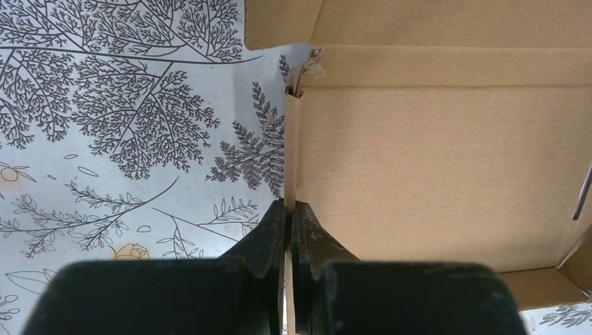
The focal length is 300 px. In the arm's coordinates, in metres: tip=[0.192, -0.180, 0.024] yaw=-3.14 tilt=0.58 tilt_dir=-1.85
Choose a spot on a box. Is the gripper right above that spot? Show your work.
Box: at (438, 118)
Going straight down, the gripper lands at: (288, 196)
Gap right in the image ≈ 0.082 m
Gap up in the image ≈ 0.041 m
Image right, in the arm's axes = (cos(yaw), sin(yaw)) = (cos(-3.14), sin(-3.14)) = (-1.000, -0.002)
Image up, in the arm's axes = (-sin(yaw), cos(yaw)) = (0.002, -1.000)
Move = gap right * image right + gap up * image up = 0.082 * (-1.000, -0.002) + 0.041 * (0.002, -1.000) = (-0.082, -0.041) m
Target = tip + move = (0.192, -0.180) + (-0.082, -0.041) = (0.110, -0.221) m
Distance to move = sqrt((-0.082)^2 + (-0.041)^2) = 0.092 m
Lined up (within 0.02 m)? 0.092 >= 0.02, so no
